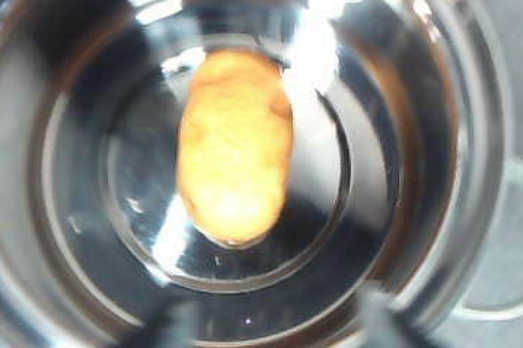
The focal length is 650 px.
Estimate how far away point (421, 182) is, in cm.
31.5
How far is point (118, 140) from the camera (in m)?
0.38
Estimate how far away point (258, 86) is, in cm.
31.1
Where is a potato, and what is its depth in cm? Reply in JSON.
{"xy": [235, 133], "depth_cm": 29.7}
